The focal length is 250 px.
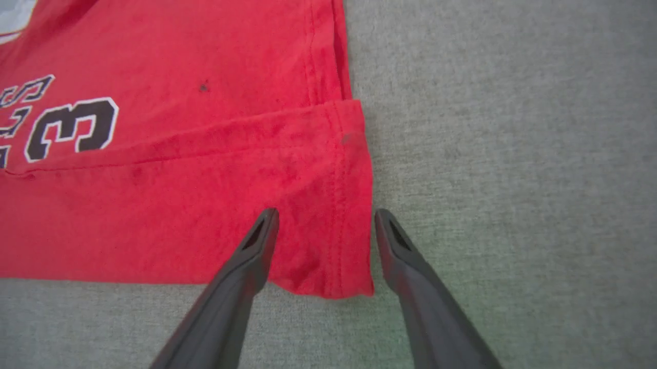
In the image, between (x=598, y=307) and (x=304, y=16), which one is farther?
(x=304, y=16)

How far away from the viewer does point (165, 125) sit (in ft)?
0.476

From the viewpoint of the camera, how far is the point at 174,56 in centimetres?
16.0

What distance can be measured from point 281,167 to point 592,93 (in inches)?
5.93

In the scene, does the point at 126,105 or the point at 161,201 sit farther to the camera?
the point at 126,105

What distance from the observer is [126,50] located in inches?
6.85

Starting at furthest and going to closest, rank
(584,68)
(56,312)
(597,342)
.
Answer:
1. (56,312)
2. (584,68)
3. (597,342)

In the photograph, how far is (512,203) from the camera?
0.354ft

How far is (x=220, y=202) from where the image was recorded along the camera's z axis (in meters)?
0.130

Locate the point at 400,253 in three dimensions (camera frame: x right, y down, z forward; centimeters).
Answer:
(2.4, 2.3, 8.2)

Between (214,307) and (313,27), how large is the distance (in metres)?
0.147

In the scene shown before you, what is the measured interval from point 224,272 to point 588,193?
14.6cm

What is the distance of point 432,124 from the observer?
12.1 cm

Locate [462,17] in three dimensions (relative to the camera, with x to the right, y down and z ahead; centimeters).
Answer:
(7.4, -9.1, 13.6)

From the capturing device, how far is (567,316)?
9.7 cm

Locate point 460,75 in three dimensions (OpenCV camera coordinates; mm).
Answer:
(67, -54, 125)

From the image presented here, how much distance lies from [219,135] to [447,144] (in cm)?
11.4

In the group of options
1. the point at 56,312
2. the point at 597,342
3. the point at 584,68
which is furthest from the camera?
the point at 56,312

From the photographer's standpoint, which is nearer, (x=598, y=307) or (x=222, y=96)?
(x=598, y=307)

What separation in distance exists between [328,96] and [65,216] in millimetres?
172

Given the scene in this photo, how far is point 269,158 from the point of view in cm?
12.7

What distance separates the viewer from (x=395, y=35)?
5.48 inches

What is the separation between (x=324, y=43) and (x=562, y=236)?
144 mm
